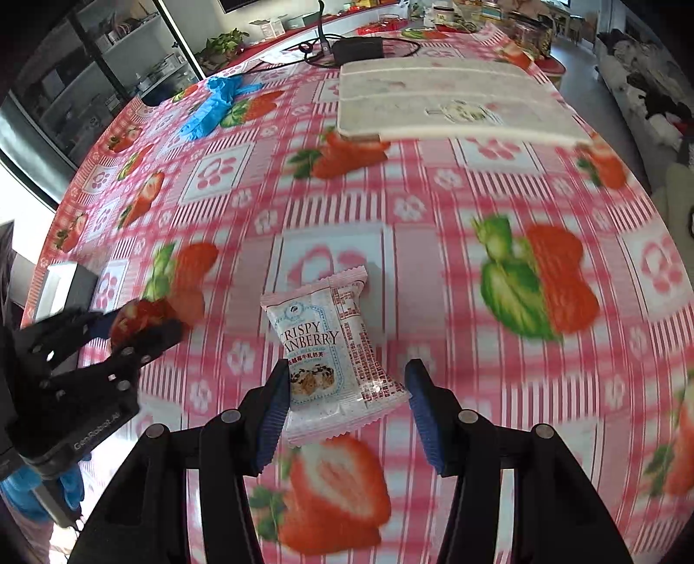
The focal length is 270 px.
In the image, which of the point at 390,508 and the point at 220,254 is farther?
the point at 220,254

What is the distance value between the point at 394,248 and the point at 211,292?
122 mm

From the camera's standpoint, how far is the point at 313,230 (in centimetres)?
16.4

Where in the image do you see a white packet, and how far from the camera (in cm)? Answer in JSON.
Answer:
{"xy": [330, 356], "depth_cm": 10.8}

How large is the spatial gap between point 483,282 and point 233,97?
404mm

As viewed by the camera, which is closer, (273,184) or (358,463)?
(358,463)

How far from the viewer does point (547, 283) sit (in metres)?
0.12

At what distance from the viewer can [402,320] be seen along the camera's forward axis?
13.4 cm

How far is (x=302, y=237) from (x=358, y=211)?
1.51 inches

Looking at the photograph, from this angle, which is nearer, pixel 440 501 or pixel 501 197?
pixel 440 501

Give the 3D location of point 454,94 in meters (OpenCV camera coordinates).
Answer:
(0.099, -0.190, 0.184)

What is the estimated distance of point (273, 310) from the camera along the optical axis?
0.400 feet

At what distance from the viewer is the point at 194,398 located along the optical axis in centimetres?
14.0

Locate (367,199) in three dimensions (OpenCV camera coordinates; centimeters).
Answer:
(1.1, -6.3, 16.5)

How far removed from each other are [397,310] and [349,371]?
4.6 centimetres

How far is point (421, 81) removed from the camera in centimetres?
20.1

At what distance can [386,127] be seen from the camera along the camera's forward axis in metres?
0.18

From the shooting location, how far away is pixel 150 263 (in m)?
0.19

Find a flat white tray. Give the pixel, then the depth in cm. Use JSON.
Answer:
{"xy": [438, 104], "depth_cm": 18.0}
